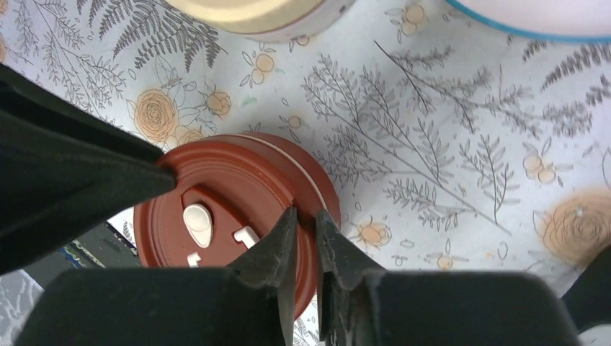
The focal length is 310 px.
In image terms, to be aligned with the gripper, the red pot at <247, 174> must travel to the right.
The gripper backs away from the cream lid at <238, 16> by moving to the right.
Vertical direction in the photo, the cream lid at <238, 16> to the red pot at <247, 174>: down.
